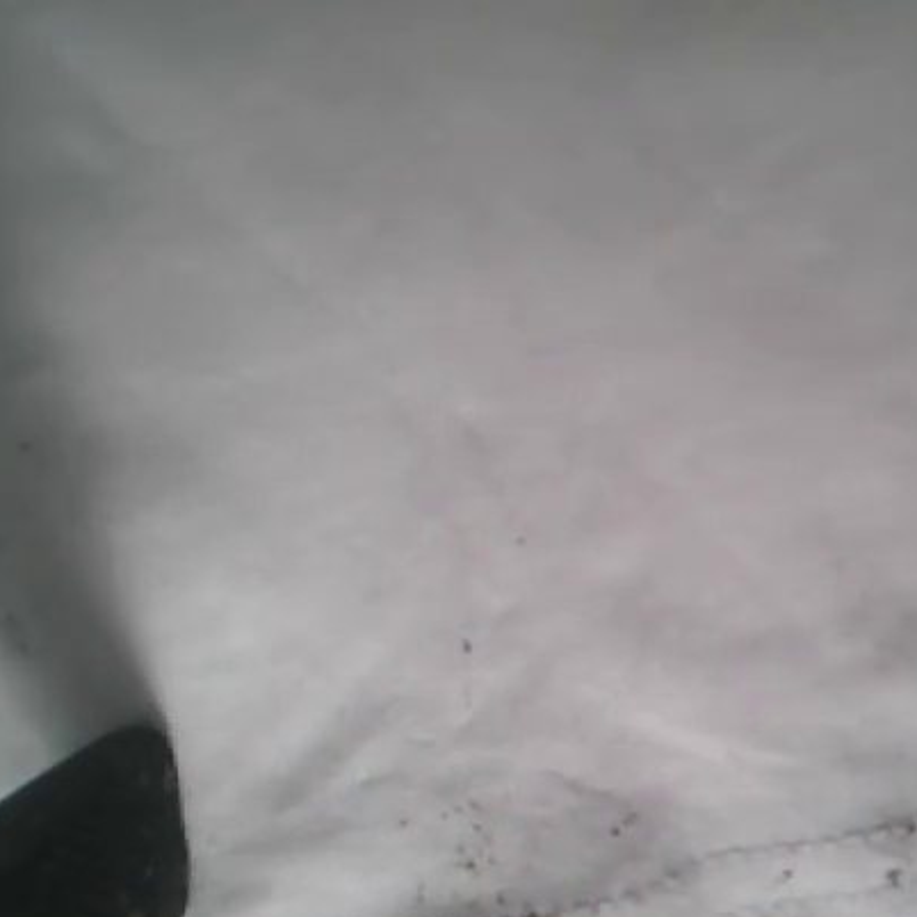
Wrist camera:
> How far would my fingertips travel in a straight line to get to the stitched hem @ <623, 902>?
1.1cm.
